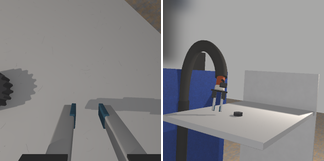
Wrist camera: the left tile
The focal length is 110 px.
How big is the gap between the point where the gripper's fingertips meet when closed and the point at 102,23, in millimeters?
162

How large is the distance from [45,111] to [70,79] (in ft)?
0.187

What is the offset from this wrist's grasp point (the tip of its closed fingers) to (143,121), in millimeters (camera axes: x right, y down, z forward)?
(86, 27, 30)

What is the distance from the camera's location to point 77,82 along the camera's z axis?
6.48 inches

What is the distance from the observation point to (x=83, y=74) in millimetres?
170

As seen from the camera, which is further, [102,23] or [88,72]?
[102,23]

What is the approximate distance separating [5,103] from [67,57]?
10.6 centimetres

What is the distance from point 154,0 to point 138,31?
1.636 m

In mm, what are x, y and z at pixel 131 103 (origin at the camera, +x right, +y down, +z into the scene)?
(79, 35, 169)

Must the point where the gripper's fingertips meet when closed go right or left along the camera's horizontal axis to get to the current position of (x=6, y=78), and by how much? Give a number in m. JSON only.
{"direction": "left", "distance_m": 0.105}

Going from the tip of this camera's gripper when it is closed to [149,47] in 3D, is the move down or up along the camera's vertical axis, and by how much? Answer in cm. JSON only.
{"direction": "up", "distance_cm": 9.7}

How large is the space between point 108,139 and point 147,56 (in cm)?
15.8

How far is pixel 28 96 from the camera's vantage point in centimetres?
14.8

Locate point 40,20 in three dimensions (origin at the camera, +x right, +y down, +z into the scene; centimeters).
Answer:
(-6.8, -10.2, 18.4)

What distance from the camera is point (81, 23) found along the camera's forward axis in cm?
19.6

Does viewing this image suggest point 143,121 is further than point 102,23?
No

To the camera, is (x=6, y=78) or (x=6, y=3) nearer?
(x=6, y=78)

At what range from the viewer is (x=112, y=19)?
0.691 feet

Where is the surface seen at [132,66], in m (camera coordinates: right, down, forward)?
(0.090, -0.024, 0.188)

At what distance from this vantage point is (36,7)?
19.1 centimetres

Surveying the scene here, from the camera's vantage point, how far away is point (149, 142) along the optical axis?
0.156m

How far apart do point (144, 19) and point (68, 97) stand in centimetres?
22.2

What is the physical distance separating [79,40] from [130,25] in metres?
0.112

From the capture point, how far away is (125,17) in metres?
0.217

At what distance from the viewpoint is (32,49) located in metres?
0.168

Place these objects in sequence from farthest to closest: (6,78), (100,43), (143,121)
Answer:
(100,43)
(143,121)
(6,78)

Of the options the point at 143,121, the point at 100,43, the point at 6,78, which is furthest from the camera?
the point at 100,43
